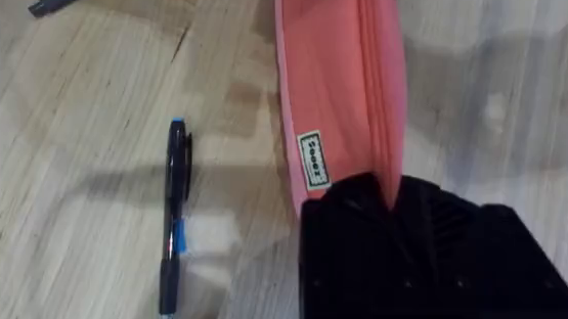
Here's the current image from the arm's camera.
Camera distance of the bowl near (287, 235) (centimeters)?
I can't tell, because I don't see any bowl.
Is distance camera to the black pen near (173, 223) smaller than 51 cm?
yes
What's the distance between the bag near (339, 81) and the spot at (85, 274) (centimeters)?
20.1 cm
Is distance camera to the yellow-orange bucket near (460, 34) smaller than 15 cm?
I can't spot any yellow-orange bucket.
